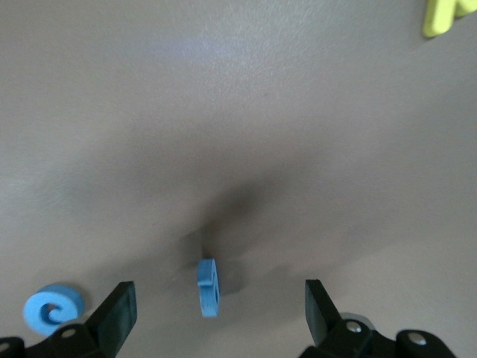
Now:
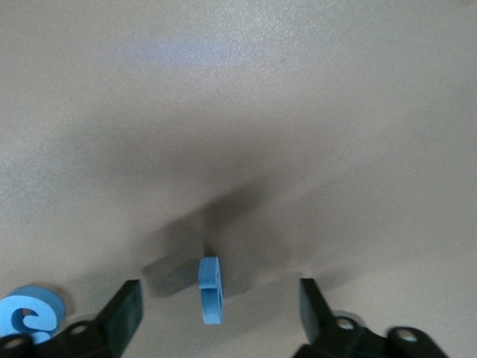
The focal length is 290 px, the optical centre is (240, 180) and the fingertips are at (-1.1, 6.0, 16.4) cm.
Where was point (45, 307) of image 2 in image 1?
[68, 303]
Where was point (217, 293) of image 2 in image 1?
[213, 289]
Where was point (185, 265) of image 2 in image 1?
[187, 265]
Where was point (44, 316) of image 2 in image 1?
[67, 311]
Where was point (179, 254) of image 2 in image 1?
[183, 256]
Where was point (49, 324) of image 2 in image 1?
[71, 317]
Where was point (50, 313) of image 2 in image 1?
[72, 308]
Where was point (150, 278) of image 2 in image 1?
[157, 278]
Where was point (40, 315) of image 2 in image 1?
[63, 309]
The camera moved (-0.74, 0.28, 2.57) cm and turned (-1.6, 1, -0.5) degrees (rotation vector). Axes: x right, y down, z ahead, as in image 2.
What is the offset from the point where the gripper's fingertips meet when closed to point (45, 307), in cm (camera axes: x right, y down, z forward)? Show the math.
Same point in image 1: (68, 303)
Lens distortion: small
Corrected for the turn = (68, 303) rotated by (1.6, -1, 0.5) degrees = (62, 293)
Disparity in x = 62 − 45 = 17 px
Pixels from centre = 62 − 240 = -178 px
Depth = (focal length × move right − pixels from centre × move ahead) ÷ disparity = (290 × (-0.74) − (-178) × 2.57) ÷ 17 = (-214.6 − (-457.46)) ÷ 17 = 242.86 ÷ 17 = 14.3 cm
Right of the camera ≈ -9.8 cm
Down from the camera ≈ 6.3 cm
Offset = (right, down, depth) − fingertips = (-9.8, 6.3, 14.3) − (-1.1, 6.0, 16.4) = (-8.7, 0.3, -2.1) cm
Is that point where the fingertips would close? no
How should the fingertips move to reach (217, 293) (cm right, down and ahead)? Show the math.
Same point in image 1: (213, 289)
Lens distortion: small
Corrected for the turn = (213, 289) rotated by (1.6, -1, 0.5) degrees = (207, 280)
Disparity in y = 280 − 293 = -13 px
Pixels from centre = 280 − 180 = 100 px
Depth = (focal length × move down − pixels from centre × move ahead) ÷ disparity = (290 × 0.28 − 100 × 2.57) ÷ (-13) = (81.2 − 257) ÷ (-13) = -175.8 ÷ (-13) = 13.5 cm
Right of the camera = (x − centre x) × depth ÷ focal length = (217 − 240) × 13.5 ÷ 290 = -1.1 cm
Down from the camera = (y − centre y) × depth ÷ focal length = (293 − 180) × 13.5 ÷ 290 = 5.3 cm
Offset = (right, down, depth) − fingertips = (-1.1, 5.3, 13.5) − (-1.1, 6.0, 16.4) = (0.0, -0.7, -2.9) cm
Is that point where the fingertips would close? maybe
